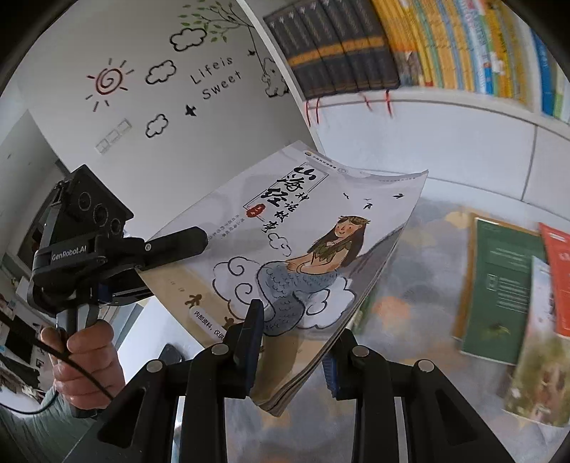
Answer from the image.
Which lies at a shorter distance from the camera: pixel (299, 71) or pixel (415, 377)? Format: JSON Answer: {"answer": "pixel (415, 377)"}
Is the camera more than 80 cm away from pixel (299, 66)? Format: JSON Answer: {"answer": false}
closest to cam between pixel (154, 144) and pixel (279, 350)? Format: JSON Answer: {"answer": "pixel (279, 350)"}
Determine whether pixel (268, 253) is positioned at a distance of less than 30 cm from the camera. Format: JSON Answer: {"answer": true}
